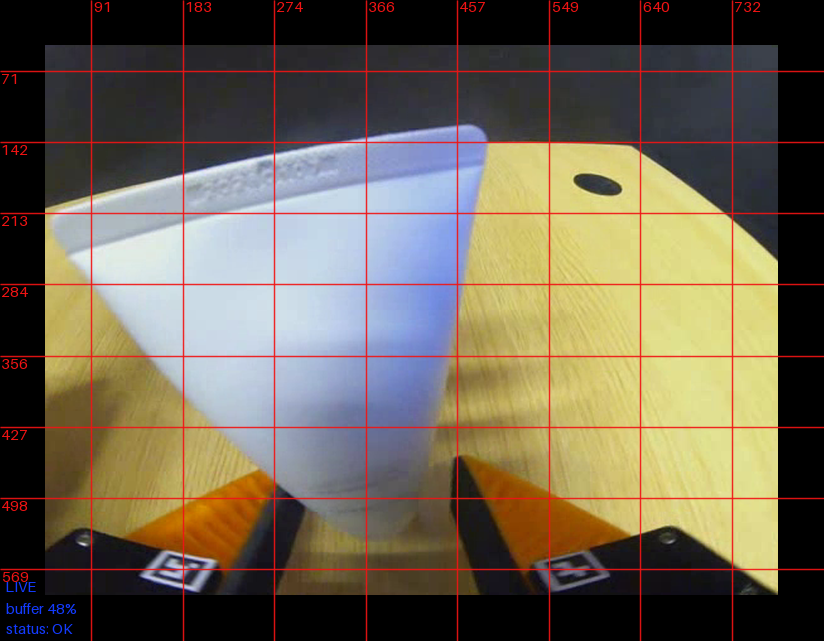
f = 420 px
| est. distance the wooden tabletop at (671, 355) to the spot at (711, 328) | 5.4 cm |
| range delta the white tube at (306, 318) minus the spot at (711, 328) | -16.7 cm |
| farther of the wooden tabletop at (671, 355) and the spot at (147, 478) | the wooden tabletop at (671, 355) |
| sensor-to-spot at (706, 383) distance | 19.4 cm |
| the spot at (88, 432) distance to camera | 17.8 cm |
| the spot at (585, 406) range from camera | 19.4 cm |
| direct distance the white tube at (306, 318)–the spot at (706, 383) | 24.3 cm |
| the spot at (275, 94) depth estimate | 35.7 cm |
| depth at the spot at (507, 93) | 38.0 cm |
